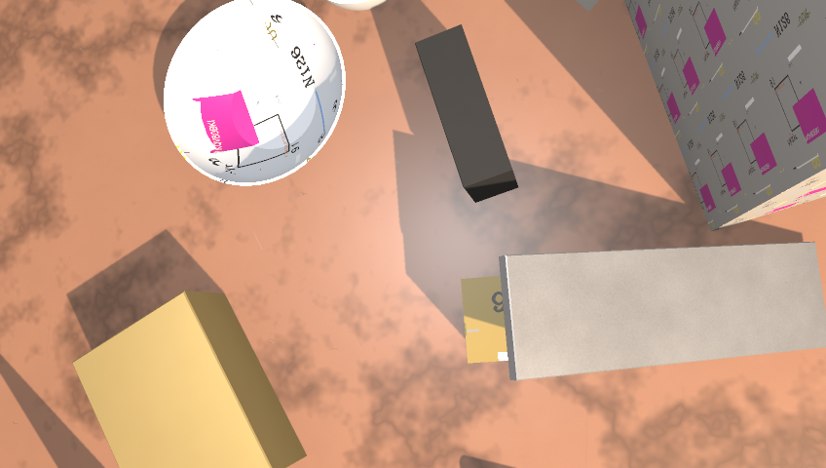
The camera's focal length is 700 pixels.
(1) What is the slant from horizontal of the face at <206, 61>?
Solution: 48 deg
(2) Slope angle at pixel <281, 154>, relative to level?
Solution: 43 deg
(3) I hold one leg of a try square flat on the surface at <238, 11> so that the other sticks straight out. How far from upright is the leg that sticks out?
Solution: 59 deg
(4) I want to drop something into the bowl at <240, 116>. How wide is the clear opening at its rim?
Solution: 12 centimetres
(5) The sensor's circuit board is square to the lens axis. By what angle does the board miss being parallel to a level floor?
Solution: 14 deg
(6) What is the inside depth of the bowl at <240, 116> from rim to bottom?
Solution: 3 centimetres
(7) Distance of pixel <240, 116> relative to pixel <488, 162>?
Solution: 18 centimetres
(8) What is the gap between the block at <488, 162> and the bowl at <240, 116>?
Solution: 5 centimetres
